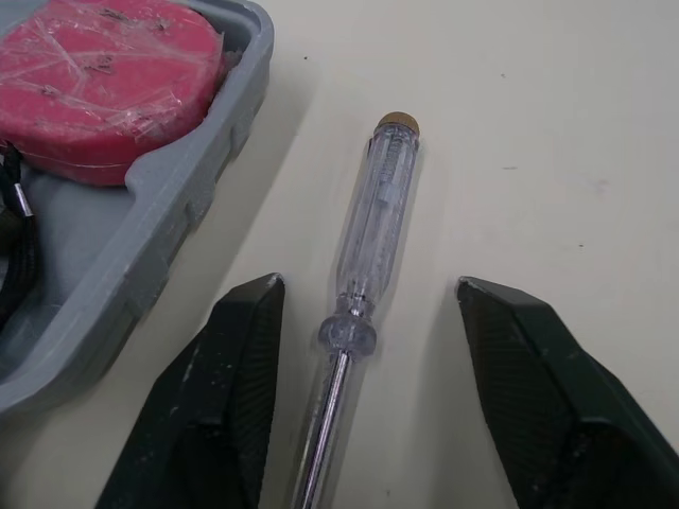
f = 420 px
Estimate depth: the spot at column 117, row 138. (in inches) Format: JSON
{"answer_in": 3.6}
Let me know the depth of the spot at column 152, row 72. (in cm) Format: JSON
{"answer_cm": 9.9}
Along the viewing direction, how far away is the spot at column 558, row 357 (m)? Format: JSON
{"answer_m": 0.066}
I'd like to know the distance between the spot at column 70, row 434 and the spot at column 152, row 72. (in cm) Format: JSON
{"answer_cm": 8.3}
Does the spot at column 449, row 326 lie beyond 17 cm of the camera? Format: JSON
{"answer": false}
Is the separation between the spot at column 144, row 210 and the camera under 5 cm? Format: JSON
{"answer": false}
